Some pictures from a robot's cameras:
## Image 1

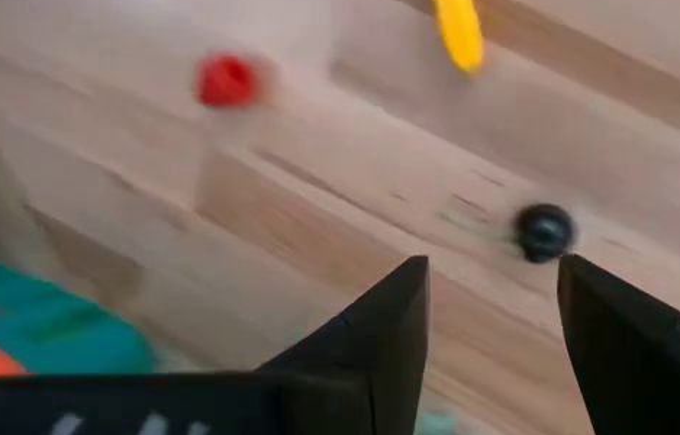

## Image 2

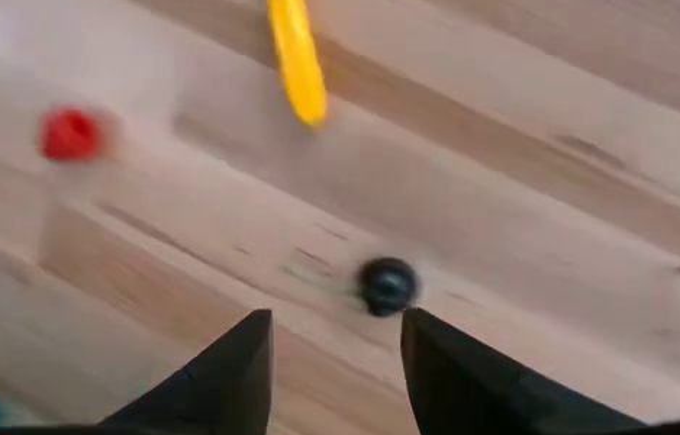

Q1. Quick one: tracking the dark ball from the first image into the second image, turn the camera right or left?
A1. left

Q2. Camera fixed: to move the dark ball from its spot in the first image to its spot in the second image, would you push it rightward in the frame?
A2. no

